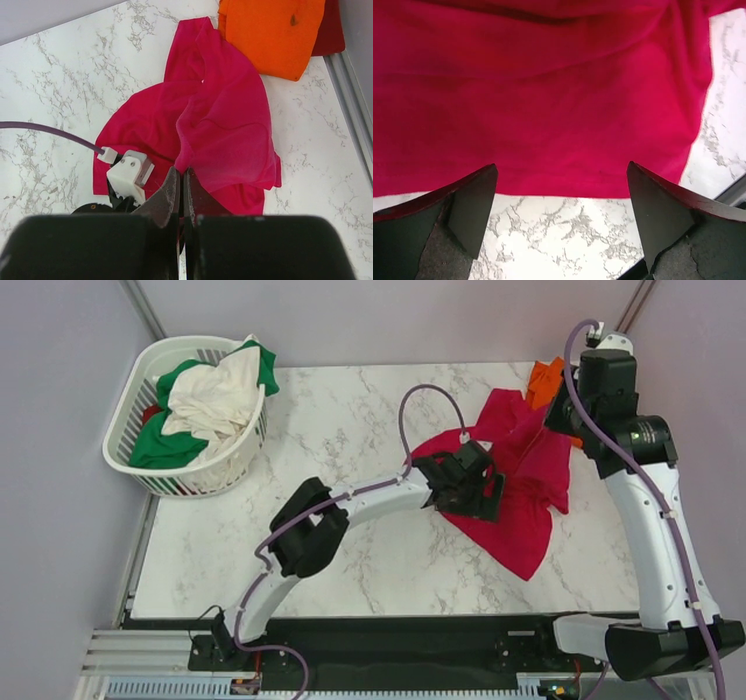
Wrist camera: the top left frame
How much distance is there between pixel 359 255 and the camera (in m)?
0.396

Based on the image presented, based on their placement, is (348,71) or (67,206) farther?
(67,206)

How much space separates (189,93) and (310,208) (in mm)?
319

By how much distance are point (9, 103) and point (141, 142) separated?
1.232 feet

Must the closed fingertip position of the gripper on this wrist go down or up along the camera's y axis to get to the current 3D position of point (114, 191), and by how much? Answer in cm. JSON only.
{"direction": "down", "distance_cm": 5.4}

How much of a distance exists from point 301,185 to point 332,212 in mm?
69

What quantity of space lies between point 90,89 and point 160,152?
23.3 centimetres

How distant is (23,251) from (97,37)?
23.93 inches

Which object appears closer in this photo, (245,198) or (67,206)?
(245,198)

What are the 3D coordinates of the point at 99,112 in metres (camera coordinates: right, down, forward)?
(-0.195, -0.064, 0.518)

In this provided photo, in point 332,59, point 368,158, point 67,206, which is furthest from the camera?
point 67,206

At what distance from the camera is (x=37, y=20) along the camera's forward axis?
54.8 cm

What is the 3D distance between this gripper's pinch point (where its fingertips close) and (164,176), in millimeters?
318

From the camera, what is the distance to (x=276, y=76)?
0.444m

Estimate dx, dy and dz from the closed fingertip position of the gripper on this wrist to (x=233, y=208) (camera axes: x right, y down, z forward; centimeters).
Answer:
(9.1, 10.5, 27.4)

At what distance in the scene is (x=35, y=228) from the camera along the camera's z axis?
3.3 centimetres

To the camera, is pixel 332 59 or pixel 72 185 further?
pixel 72 185

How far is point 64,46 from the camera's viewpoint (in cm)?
55.7

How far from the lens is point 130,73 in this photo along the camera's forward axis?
51.7cm

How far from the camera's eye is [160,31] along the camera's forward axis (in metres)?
0.517

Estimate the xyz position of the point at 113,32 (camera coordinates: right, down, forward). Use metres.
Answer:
(-0.170, -0.257, 0.538)

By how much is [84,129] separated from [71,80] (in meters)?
0.128

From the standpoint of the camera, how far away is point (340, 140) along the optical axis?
0.424 meters

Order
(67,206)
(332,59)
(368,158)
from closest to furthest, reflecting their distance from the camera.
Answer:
(368,158)
(332,59)
(67,206)

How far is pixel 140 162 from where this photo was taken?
30.2 centimetres

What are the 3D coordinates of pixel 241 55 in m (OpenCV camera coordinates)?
(0.103, -0.158, 0.419)

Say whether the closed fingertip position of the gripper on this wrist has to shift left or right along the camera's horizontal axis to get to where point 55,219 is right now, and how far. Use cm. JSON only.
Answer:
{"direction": "left", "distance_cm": 1.8}
